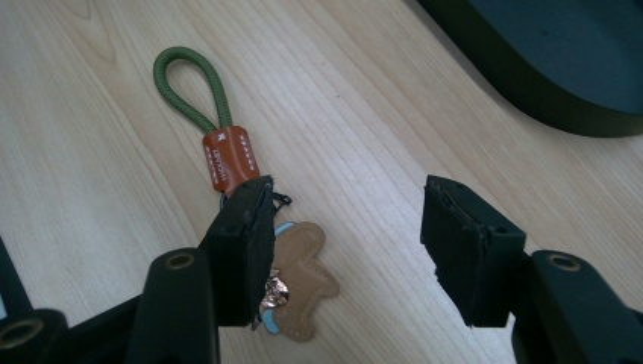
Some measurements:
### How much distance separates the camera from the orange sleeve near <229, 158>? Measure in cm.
17.4 centimeters

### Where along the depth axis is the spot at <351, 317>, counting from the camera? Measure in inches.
6.5 inches

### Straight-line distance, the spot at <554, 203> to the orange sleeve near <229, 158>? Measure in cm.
17.7 centimeters

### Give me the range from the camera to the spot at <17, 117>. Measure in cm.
19.6 centimeters

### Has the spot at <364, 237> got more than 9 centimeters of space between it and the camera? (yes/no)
Yes

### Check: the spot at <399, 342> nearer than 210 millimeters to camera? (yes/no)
Yes

